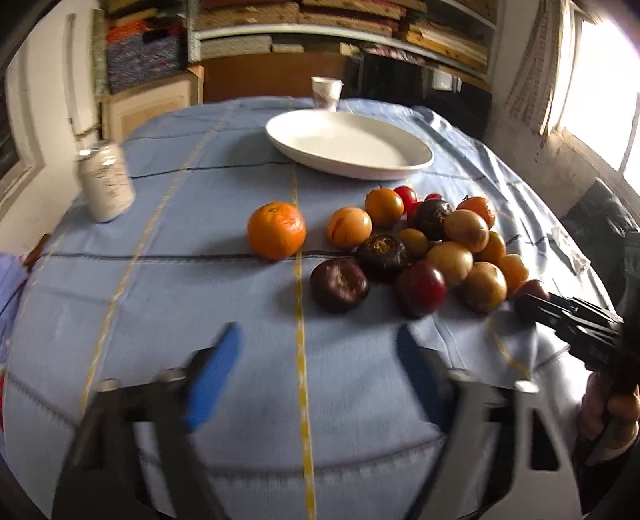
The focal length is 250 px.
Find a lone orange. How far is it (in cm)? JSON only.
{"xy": [277, 230], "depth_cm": 18.1}
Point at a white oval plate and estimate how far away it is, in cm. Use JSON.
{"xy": [348, 144], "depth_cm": 37.0}
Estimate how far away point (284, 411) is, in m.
0.119
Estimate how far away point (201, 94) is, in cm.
97.5
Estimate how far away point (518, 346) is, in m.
0.145
